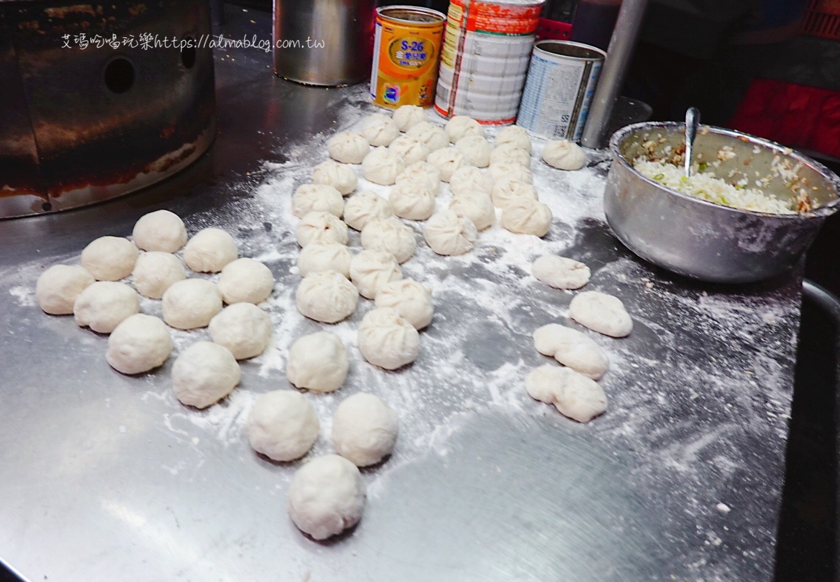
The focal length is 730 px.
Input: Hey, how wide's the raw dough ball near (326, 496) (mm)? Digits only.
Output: 63
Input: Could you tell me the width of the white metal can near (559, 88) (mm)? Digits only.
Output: 103
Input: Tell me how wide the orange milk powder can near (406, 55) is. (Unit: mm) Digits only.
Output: 103
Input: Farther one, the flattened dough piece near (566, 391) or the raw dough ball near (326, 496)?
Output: flattened dough piece
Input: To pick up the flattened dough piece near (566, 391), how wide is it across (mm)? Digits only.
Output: 40
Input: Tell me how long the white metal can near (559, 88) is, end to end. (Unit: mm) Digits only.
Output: 149
